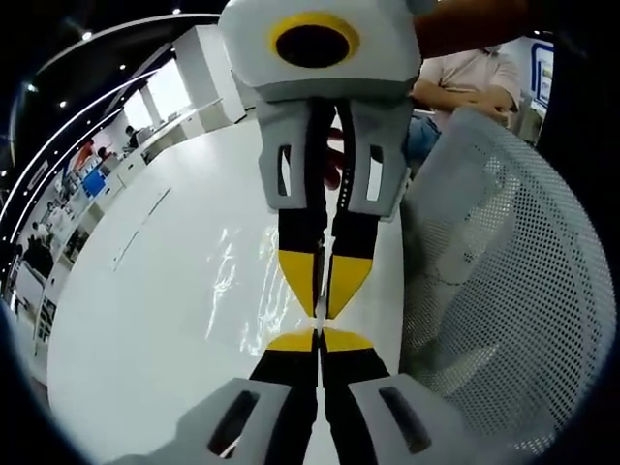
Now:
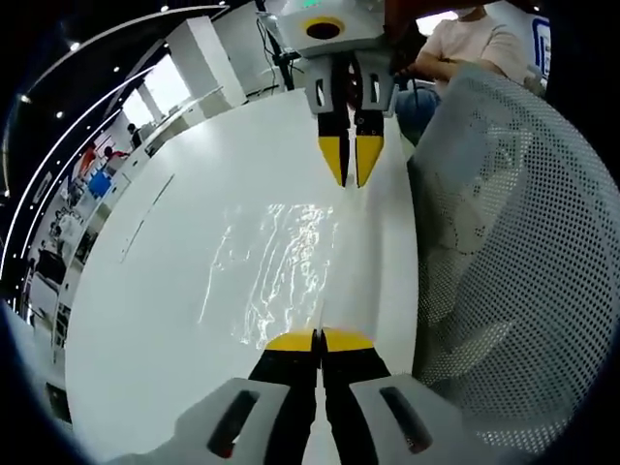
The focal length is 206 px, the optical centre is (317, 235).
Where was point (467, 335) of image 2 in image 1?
[451, 357]
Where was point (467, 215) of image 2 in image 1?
[455, 251]
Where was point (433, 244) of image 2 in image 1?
[420, 274]
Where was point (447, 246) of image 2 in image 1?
[434, 277]
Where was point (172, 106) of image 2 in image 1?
[172, 112]
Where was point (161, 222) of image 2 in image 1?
[156, 233]
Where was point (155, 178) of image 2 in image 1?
[151, 188]
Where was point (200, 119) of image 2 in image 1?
[198, 131]
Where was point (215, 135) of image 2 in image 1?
[213, 150]
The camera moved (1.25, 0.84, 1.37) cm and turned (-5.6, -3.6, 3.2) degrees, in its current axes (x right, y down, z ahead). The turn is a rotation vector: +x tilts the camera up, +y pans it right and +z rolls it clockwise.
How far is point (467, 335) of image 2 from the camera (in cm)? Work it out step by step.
Same point in image 1: (451, 357)
Lens distortion: too large to triangulate
Estimated depth ≈ 10.3 cm
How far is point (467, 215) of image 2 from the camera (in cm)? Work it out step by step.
Same point in image 1: (455, 251)
Lens distortion: too large to triangulate
Estimated depth ≈ 13.5 cm
